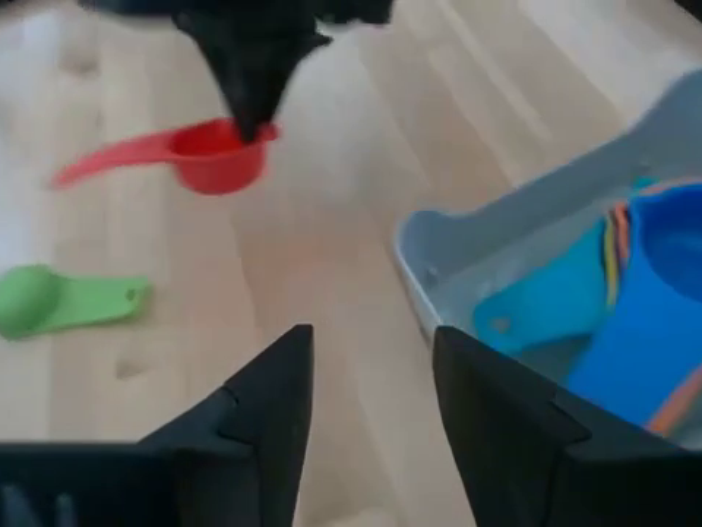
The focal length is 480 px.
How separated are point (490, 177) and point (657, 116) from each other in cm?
9.8

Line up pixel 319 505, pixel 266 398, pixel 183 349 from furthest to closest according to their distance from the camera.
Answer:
pixel 183 349 → pixel 319 505 → pixel 266 398

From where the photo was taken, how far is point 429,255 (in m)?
0.261

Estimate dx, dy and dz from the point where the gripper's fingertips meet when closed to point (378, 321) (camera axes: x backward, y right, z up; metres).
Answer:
(-0.176, 0.009, -0.017)

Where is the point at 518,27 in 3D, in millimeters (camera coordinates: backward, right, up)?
(-391, 137, 194)

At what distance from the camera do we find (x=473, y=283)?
0.288 metres

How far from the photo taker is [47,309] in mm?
320

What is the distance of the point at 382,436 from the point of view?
0.254 metres

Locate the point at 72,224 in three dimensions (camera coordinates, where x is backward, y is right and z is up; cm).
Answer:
(-36.5, -21.9, 3.1)

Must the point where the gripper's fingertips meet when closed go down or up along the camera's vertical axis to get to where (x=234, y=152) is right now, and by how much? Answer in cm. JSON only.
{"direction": "up", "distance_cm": 8.4}

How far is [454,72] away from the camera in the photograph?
0.378 metres

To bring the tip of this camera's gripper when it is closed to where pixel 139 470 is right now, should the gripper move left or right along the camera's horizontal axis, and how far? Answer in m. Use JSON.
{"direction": "left", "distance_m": 0.022}

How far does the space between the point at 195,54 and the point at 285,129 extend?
0.149 m

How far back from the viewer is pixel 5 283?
319 mm

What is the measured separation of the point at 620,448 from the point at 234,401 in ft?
0.162

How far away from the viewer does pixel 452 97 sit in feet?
1.199

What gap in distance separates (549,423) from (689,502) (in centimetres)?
2.2

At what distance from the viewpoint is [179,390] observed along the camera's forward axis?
28.5cm

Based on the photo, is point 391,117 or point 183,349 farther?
point 391,117

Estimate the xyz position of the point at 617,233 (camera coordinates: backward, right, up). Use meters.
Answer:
(-0.220, 0.122, 0.014)

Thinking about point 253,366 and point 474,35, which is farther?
point 474,35

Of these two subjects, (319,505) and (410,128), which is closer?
(319,505)

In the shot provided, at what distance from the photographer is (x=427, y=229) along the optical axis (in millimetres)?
241

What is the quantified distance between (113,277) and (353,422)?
0.661 feet

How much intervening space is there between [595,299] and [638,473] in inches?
7.12

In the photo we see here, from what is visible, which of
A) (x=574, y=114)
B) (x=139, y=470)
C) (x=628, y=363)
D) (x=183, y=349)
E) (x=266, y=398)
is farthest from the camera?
(x=574, y=114)

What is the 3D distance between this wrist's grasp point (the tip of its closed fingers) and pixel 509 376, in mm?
37
